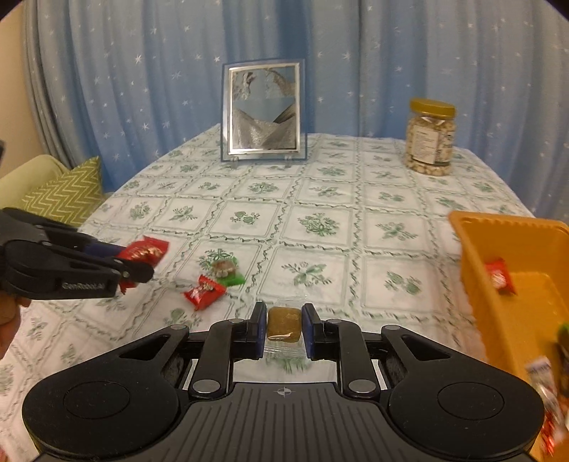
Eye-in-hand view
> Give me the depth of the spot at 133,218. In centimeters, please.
Roughly 39.5 centimeters.
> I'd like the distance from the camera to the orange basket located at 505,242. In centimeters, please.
Looks like 22.2 centimeters.
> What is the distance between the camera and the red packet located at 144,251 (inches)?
The camera is 8.3 inches from the red packet located at 144,251.
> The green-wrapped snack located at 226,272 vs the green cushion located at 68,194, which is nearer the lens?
The green-wrapped snack, it seems.
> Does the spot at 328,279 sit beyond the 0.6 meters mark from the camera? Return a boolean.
false
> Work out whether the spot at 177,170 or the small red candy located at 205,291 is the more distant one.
I think the spot at 177,170.
